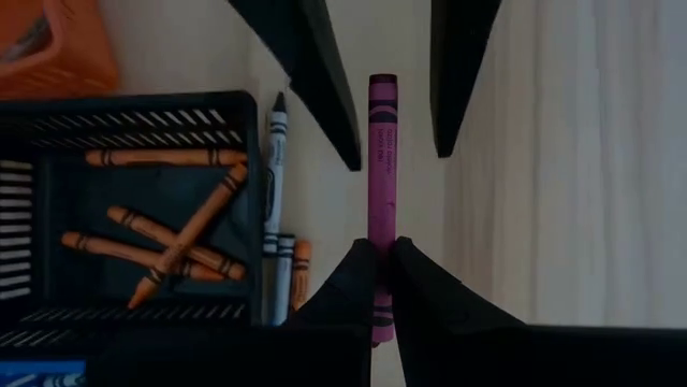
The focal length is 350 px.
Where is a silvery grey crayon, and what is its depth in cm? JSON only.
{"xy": [277, 118], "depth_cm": 19.0}
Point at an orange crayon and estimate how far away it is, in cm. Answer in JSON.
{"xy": [97, 245], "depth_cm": 18.7}
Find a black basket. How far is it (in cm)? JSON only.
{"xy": [68, 288], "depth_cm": 19.2}
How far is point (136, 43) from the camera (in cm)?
20.1
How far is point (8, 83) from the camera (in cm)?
15.1
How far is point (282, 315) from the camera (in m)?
0.182
